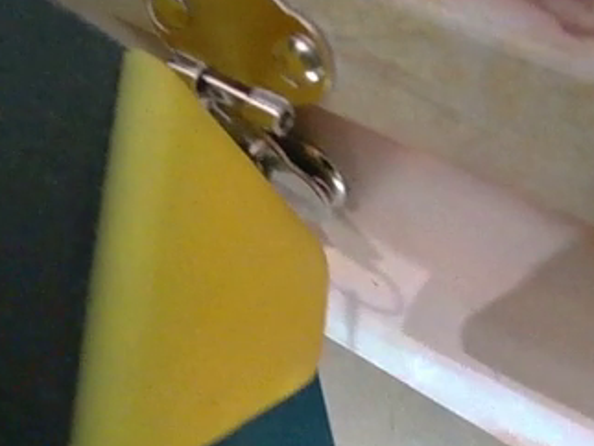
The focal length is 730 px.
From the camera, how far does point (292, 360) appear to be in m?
0.075

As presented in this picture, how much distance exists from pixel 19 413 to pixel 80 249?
1.2 centimetres

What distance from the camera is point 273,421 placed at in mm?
81

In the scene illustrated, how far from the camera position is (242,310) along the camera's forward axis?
6.4cm

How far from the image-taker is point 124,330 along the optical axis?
0.168 ft

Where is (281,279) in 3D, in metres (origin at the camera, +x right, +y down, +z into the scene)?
(-0.002, 0.006, 0.071)

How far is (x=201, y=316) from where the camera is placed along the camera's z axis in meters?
0.058

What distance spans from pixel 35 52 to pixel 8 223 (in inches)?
0.49

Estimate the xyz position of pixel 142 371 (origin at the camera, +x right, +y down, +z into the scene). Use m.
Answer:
(-0.011, 0.011, 0.052)

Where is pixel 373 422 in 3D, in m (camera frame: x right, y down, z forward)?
(0.020, 0.052, 0.187)

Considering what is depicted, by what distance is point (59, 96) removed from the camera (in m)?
0.053

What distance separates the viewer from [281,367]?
0.072m

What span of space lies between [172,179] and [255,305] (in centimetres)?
1.6

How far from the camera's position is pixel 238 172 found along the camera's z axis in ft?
0.204

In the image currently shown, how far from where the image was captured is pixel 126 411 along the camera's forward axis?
5.1 cm
